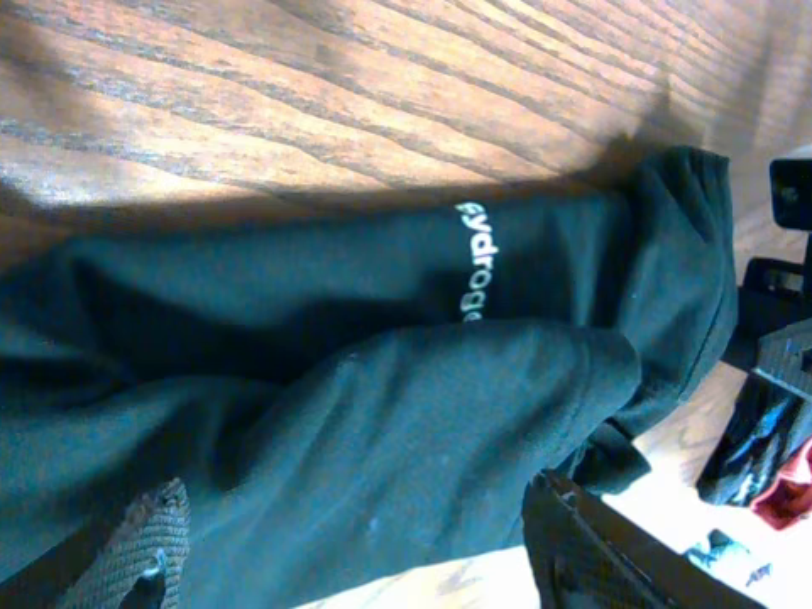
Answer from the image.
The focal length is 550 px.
Question: What side-to-side motion aligns the claw with the black cloth located at <254, 362>? Roughly is fine. Spell it out.
Answer: three centimetres left

Question: How far forward until the jaws are level with the black cloth located at <254, 362>? Roughly is fine. Spell it out.
Answer: seven centimetres

